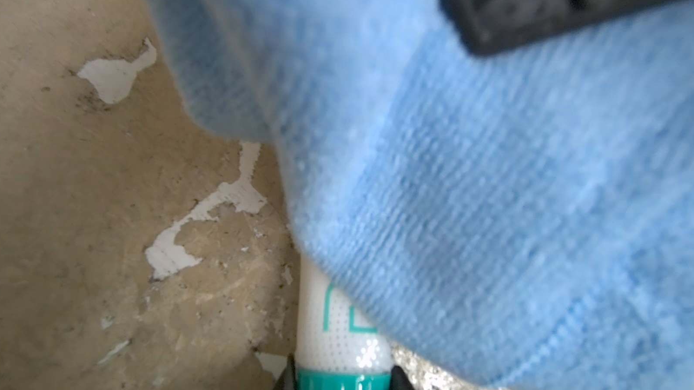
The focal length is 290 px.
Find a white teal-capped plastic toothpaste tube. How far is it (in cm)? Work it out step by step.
Position in the image: (344, 354)
Edge pixels: (295, 358), (392, 362)
Size in pixels = sqrt((392 - 295)^2 + (362 - 358)^2) = 97 px
Real size ≈ 2.8 cm
Depth = focal length * real size / size in pixels = 290 * 2.8 / 97 = 8.4 cm
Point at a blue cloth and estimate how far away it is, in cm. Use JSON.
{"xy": [526, 198], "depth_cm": 5.2}
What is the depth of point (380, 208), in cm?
6.3
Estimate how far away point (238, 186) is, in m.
0.115
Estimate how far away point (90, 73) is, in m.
0.117
